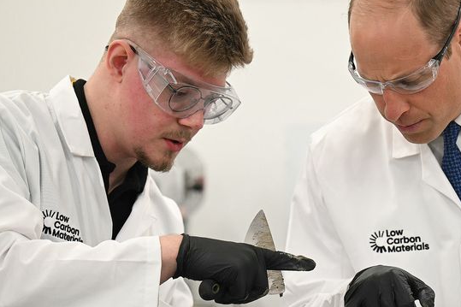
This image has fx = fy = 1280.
Input: Quick question, how long is the clear safety glasses near x=184, y=91 (metres)? Return JSON.
Output: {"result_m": 0.18}
